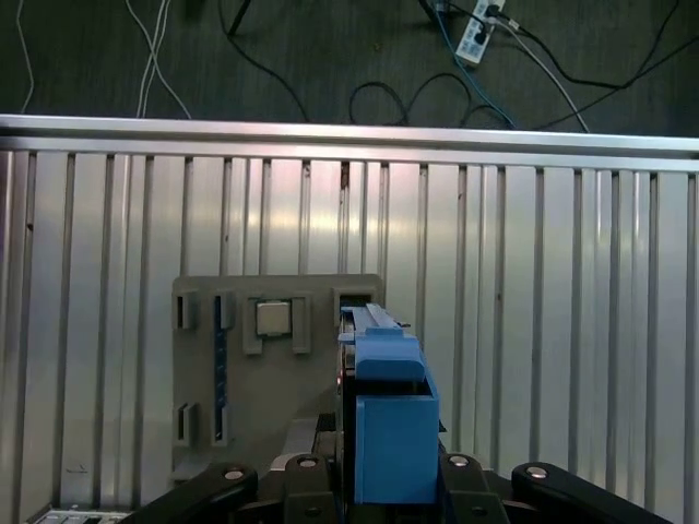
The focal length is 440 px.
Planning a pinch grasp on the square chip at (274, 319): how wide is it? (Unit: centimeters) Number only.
3.3
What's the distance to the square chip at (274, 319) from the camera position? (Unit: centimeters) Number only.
41.9
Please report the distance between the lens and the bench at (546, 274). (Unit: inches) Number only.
17.3
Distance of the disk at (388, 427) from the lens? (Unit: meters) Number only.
0.110
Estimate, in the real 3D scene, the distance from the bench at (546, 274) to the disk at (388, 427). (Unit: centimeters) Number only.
38.4
